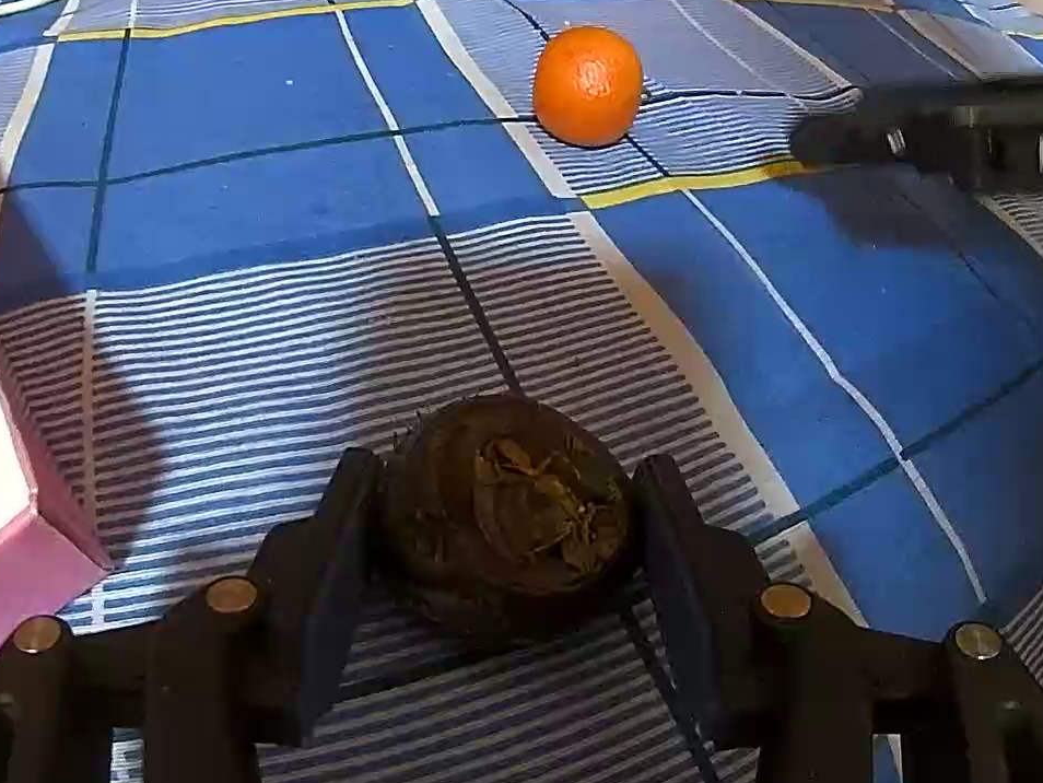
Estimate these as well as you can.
Query: Under the convention that brightness falls off with distance from the lens in a depth image, which object shows up more dimly, the dark brown round fruit at pixel (512, 515) or the loose orange at pixel (588, 83)? Answer in JSON.
Result: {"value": "the loose orange"}
Query: To get the loose orange at pixel (588, 83) sharp after focusing on the dark brown round fruit at pixel (512, 515), would the focus have to move closer in? Answer in JSON.
Result: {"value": "no"}
